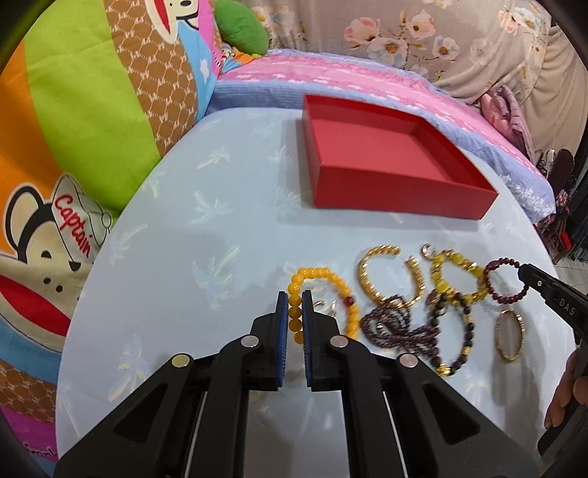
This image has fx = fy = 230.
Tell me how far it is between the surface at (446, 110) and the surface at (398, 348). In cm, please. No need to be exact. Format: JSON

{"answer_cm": 78}

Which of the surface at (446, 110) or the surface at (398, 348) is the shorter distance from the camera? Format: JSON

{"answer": "surface at (398, 348)"}

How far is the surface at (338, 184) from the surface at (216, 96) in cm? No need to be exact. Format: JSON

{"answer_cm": 42}

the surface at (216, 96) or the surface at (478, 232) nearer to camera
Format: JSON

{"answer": "surface at (478, 232)"}

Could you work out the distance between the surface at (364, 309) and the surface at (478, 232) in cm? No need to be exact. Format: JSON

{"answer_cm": 21}

